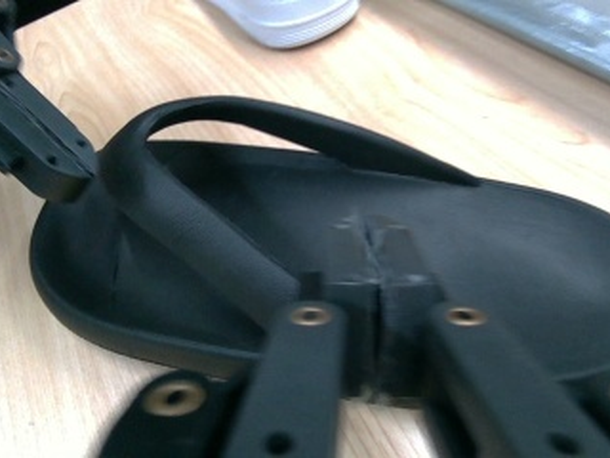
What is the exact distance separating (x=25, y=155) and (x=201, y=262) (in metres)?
0.066

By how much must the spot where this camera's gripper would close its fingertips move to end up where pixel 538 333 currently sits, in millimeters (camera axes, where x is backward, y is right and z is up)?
(-21, 62, -28)

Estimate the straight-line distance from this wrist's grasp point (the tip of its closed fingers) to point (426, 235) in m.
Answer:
0.072

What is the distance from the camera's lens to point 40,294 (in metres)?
0.206

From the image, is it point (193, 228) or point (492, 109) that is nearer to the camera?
point (193, 228)

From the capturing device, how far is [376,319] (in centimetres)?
7.8

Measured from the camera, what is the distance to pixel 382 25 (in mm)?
286

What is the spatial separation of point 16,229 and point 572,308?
11.39 inches

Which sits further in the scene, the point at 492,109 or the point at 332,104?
the point at 332,104

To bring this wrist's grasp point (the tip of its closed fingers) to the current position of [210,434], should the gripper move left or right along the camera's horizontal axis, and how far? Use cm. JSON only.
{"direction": "left", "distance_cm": 2.7}

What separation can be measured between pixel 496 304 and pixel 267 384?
120 millimetres

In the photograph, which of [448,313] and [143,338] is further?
[143,338]

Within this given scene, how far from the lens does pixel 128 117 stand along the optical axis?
290 mm

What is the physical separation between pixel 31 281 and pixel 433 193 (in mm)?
214

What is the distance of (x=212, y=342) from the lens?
0.170m

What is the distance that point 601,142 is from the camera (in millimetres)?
195

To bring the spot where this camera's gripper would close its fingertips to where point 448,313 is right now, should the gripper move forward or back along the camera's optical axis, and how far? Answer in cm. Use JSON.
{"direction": "back", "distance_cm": 4.3}

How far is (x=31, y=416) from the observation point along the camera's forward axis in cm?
18.6

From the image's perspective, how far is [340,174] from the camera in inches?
7.80

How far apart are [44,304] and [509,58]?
0.293m

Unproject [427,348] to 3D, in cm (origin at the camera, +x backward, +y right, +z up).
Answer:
(-7.0, 2.1, -2.1)

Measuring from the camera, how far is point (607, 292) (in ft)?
0.458

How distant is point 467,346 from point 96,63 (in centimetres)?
37.0

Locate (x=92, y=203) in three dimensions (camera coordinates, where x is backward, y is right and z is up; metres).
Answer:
(-0.230, -0.115, 0.014)

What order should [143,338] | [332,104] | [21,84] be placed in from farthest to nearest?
[332,104], [143,338], [21,84]

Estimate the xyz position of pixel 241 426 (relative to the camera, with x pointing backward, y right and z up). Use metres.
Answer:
(-0.050, -0.008, -0.024)

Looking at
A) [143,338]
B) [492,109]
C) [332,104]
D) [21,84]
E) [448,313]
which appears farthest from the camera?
[332,104]
